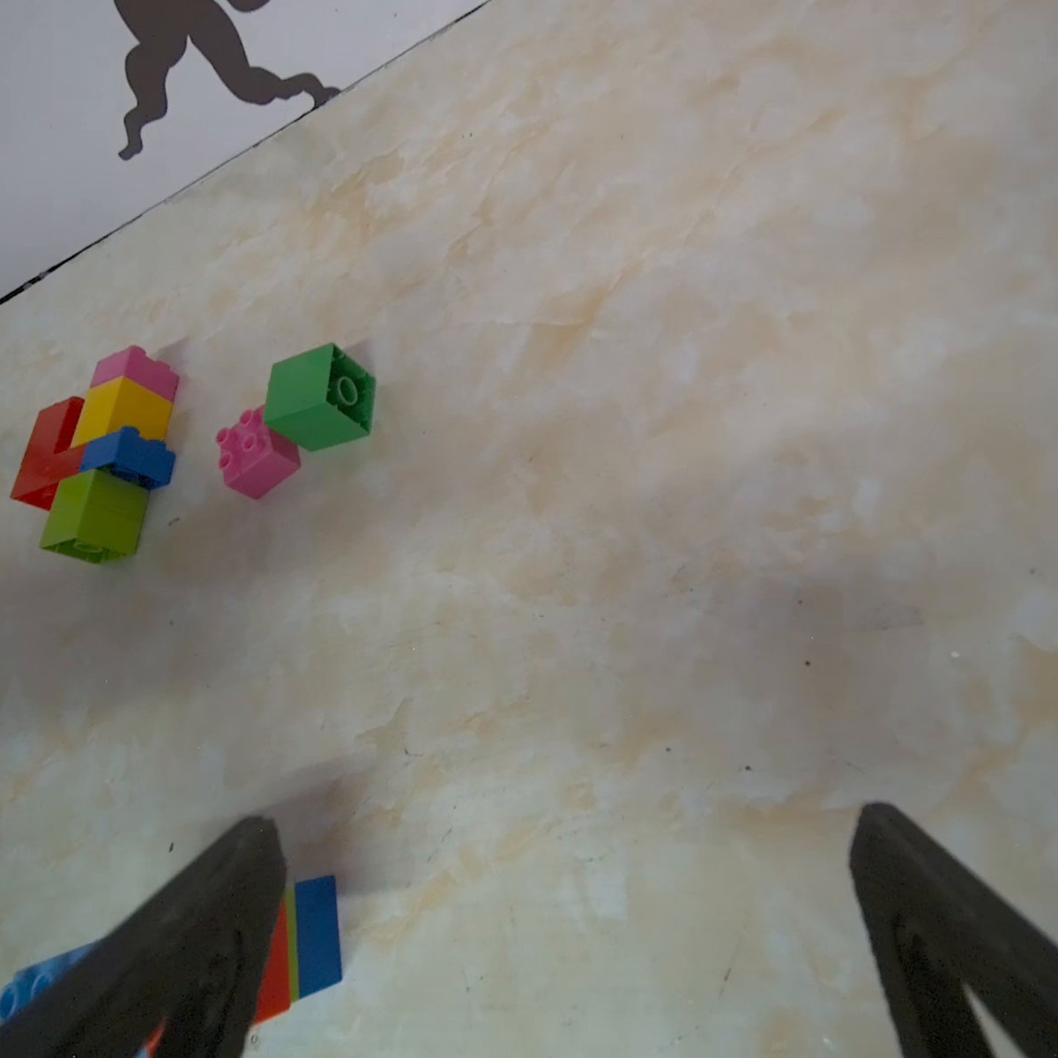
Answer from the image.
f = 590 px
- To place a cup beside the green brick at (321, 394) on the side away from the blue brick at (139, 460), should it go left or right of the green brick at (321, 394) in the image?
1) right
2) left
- 1) right
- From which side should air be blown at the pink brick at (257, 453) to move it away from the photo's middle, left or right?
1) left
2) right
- 2) right
